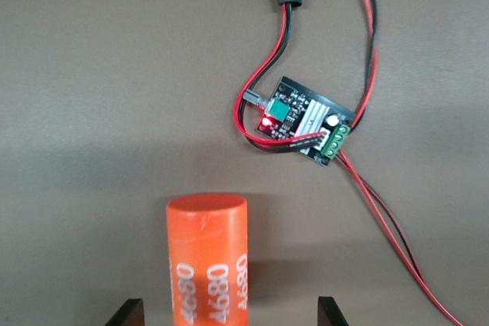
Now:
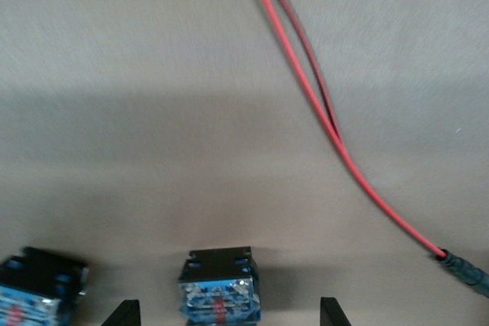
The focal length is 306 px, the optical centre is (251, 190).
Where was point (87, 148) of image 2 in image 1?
[252, 293]
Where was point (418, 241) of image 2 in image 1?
out of view
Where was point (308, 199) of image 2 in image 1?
[400, 318]
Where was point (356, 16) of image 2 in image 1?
[427, 207]
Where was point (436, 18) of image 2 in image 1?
[480, 205]
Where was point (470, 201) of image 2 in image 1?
out of view
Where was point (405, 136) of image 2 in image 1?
[466, 274]
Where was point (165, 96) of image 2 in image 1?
[305, 259]
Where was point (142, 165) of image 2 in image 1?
[287, 302]
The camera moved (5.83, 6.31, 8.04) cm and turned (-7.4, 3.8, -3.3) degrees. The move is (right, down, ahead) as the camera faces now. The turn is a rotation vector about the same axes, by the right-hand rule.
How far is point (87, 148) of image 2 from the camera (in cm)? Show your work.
Same point in image 1: (252, 293)
Lens distortion: small
Without the rotation = (252, 293) rotated by (7.4, -3.8, 3.3) degrees = (227, 250)
Disparity in x = 227 - 87 = 140 px
Pixels from centre = 227 - 251 = -24 px
Depth = (focal length * move right - pixels from centre * move ahead) / disparity = (306 * 5.83 - (-24) * 8.04) / 140 = (1783.98 - (-192.96)) / 140 = 1976.94 / 140 = 14.1 cm
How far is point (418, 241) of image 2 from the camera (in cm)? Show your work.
Same point in image 1: out of view, so can't triangulate
Depth ~ 15.9 cm
